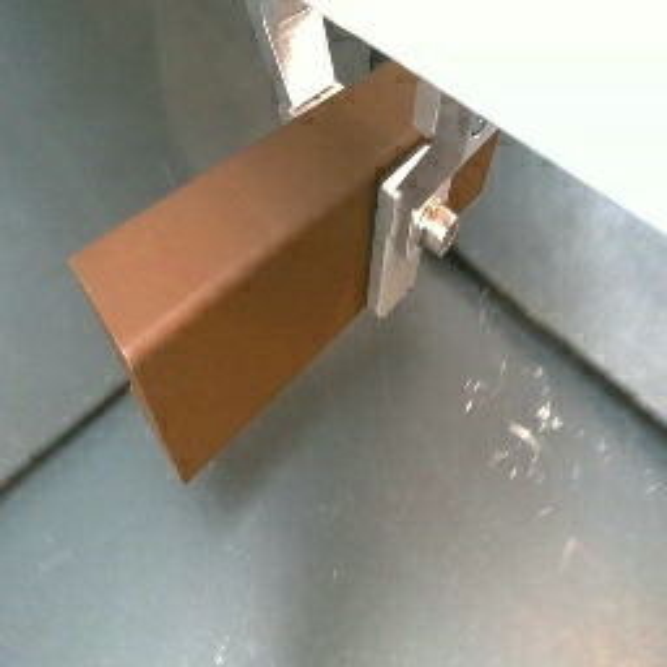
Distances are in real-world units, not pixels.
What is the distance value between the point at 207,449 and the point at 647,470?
184 millimetres

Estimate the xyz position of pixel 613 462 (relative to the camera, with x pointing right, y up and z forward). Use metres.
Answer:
(0.125, -0.041, 0.176)

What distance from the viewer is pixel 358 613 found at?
0.144m

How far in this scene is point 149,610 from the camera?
140 millimetres

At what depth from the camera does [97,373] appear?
16.5 centimetres

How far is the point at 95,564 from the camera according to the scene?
0.479 feet

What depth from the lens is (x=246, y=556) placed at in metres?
0.150

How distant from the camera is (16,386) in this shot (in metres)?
0.150

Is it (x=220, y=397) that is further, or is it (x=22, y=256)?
(x=22, y=256)

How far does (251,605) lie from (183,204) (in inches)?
4.11

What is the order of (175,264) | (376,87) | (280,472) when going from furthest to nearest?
(280,472) > (376,87) > (175,264)

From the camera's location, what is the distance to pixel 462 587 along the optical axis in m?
0.150

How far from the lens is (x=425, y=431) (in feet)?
0.583

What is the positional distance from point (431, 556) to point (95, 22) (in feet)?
0.663

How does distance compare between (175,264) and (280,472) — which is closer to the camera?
(175,264)

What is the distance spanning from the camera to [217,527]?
15.4 centimetres

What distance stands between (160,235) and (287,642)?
108mm

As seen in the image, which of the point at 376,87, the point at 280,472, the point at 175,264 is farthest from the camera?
the point at 280,472

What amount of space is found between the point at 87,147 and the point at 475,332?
7.18 inches

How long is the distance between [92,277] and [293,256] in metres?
0.049

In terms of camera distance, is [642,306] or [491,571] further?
[642,306]

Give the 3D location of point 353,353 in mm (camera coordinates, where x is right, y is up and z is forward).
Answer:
(13, -6, 194)

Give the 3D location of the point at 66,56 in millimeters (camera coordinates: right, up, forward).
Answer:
(-98, 80, 153)
